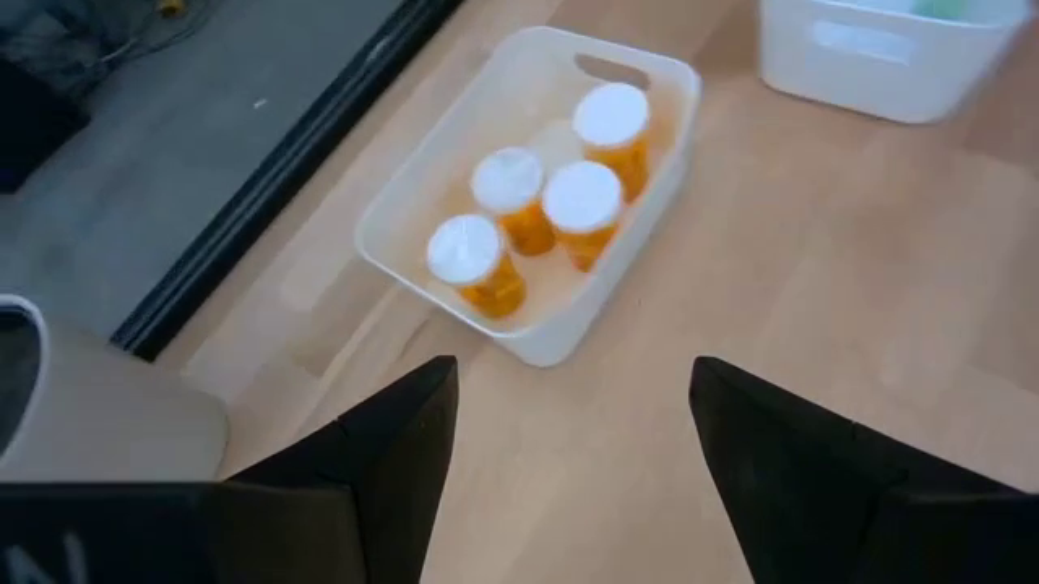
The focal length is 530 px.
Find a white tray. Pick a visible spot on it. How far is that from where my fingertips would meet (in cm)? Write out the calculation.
Where the fingertips would meet: at (572, 389), depth ~ 11.0 cm
White tray: at (549, 64), depth ~ 37.1 cm
Forward = object depth - fingertip depth = 37.1 - 11.0 = 26.1 cm
Right of the fingertips ~ 0.8 cm
Down from the fingertips ~ -18.5 cm
Total distance = sqrt(forward**2 + right**2 + down**2) = sqrt(26.1**2 + 0.8**2 + (-18.5)**2) = 32.0 cm
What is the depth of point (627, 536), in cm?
29.0
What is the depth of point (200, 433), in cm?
36.0
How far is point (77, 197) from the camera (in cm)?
204.3
